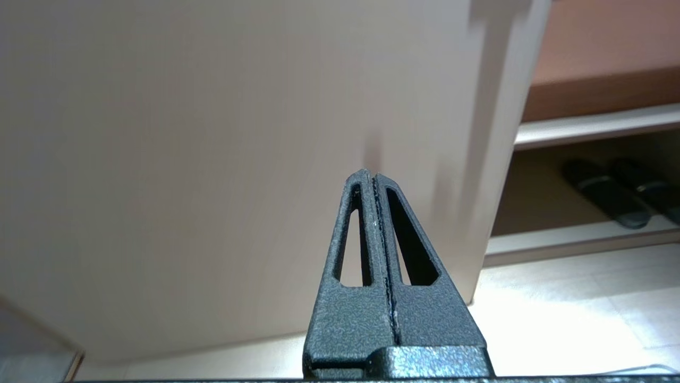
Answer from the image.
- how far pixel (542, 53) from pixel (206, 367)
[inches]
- That's roughly 39.7 in.
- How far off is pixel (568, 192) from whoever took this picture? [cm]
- About 101.8 cm.
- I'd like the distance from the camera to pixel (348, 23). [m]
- Around 0.393 m.
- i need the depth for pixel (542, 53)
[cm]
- 68.1 cm, roughly.
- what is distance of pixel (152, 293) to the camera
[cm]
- It's 67.3 cm away.
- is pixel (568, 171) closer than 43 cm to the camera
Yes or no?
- no
